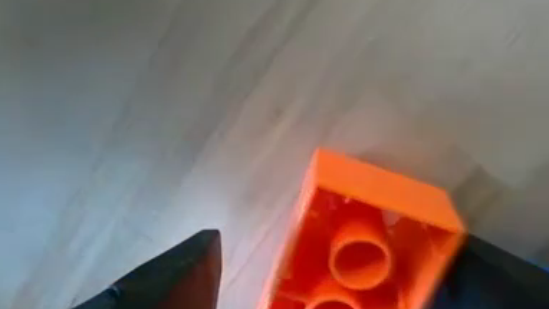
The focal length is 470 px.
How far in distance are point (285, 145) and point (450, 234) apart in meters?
0.045

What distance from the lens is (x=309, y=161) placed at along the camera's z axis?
0.386 ft

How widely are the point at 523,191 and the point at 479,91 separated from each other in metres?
0.029

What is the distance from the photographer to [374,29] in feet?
0.341

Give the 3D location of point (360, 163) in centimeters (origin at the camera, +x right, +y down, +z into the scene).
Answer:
(2.1, 0.2, 11.2)

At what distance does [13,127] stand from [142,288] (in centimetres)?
7.4

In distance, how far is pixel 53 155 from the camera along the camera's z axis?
12.7 cm

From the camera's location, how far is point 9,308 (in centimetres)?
14.9

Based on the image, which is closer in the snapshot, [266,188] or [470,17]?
[470,17]

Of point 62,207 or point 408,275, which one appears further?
point 62,207

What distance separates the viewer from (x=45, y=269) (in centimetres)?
14.2

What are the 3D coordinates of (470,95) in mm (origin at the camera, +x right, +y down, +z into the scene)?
(46, -14, 106)

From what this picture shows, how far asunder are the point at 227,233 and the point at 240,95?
0.039 m

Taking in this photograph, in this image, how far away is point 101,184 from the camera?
0.128 meters

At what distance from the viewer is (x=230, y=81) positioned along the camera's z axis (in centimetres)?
11.3

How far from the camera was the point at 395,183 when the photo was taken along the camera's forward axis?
0.106 meters

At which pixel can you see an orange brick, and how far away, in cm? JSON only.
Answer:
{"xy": [348, 292], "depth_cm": 9.9}
